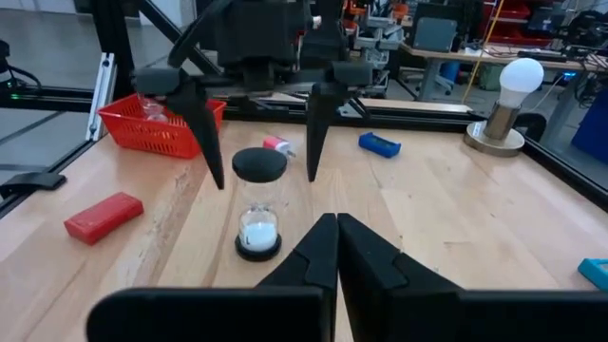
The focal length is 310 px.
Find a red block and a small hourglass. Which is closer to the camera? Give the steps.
Red block: at (100, 218), depth ≈ 30.0 cm
Small hourglass: at (258, 162), depth ≈ 25.2 cm
Compare the depths: 25.2 < 30.0
Closer to the camera: small hourglass
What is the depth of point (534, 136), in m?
0.617
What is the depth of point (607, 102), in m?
2.421
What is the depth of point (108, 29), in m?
0.482
